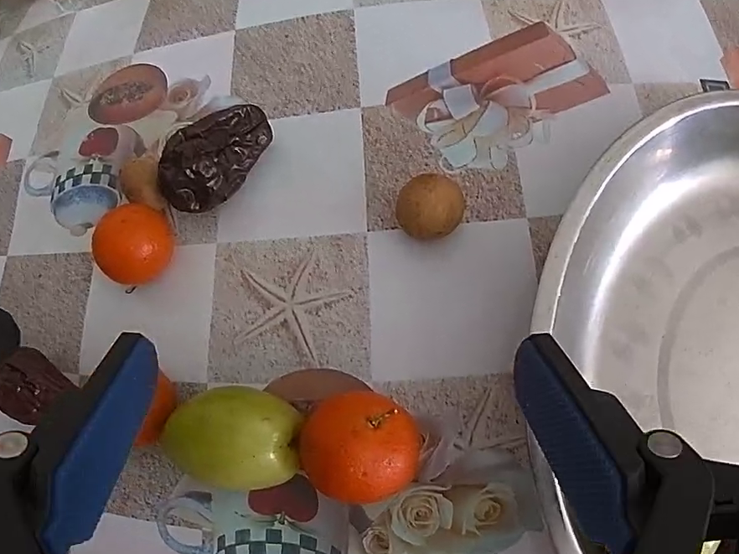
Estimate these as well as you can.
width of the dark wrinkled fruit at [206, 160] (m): 0.03
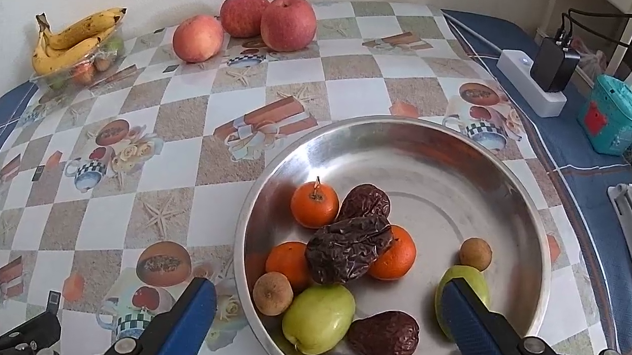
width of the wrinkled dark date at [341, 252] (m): 0.03
